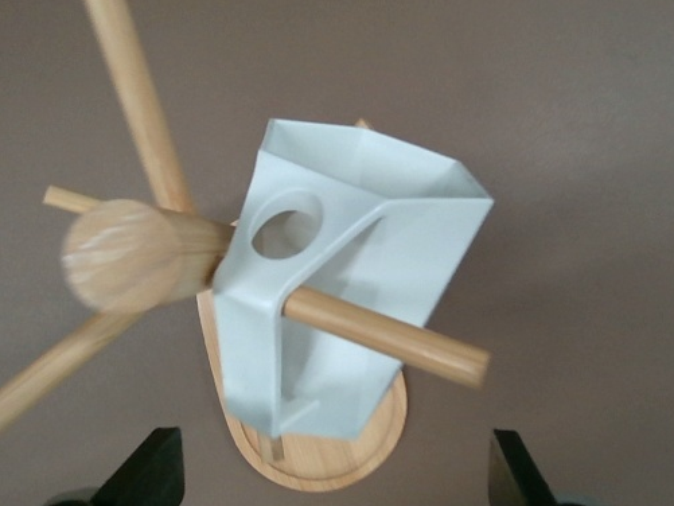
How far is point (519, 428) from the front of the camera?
0.405m

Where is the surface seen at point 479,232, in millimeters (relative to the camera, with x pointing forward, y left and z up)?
(405, -112, 16)

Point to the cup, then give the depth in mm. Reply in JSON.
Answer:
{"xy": [365, 238], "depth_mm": 145}

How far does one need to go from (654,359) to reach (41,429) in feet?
1.591

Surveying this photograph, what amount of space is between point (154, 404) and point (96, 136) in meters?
0.207

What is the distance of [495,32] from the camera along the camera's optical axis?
0.404m

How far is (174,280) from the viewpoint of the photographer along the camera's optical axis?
11.5cm

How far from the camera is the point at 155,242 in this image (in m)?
0.114

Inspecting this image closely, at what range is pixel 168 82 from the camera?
40.3 cm

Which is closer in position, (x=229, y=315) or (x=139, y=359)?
(x=229, y=315)

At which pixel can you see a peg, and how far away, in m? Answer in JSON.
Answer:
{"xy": [392, 337], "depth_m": 0.126}

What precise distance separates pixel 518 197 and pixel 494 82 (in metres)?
0.092

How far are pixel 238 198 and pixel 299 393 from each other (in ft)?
0.829

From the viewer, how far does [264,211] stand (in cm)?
14.9

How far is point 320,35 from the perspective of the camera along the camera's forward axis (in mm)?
403

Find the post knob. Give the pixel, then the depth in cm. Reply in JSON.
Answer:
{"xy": [124, 255], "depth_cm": 11.3}

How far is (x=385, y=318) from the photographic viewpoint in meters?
0.130

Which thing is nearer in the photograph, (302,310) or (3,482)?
(302,310)

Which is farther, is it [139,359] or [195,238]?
[139,359]

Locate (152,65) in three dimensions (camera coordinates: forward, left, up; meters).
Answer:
(0.403, 0.138, 0.141)
